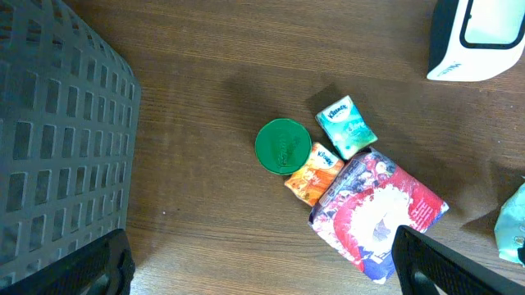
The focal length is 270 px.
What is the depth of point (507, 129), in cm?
38.2
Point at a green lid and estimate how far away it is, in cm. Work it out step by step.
Pixel: (283, 142)
Opposite edges: (263, 165), (303, 126)
Span in pixels = √((303 - 263)² + (165 - 126)²) = 56 px
Actual span ≈ 6.5 cm
Depth = focal length · actual span / span in pixels = 270 · 6.5 / 56 = 31.3 cm
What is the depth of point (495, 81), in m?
0.385
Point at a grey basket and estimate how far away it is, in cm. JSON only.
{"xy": [70, 88], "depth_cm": 23.8}
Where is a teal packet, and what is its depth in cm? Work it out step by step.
Pixel: (340, 119)
Opposite edges: (331, 105), (360, 149)
Span in pixels = √((360 - 331)² + (149 - 105)²) = 53 px
Actual span ≈ 7.2 cm
Depth = focal length · actual span / span in pixels = 270 · 7.2 / 53 = 36.7 cm
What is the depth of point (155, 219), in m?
0.396
